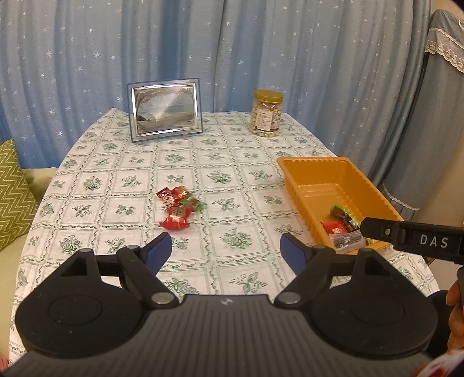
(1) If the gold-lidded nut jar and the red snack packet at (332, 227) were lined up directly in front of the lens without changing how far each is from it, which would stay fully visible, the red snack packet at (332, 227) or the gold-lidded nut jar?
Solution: The red snack packet
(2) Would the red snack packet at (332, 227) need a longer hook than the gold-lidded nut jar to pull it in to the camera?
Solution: No
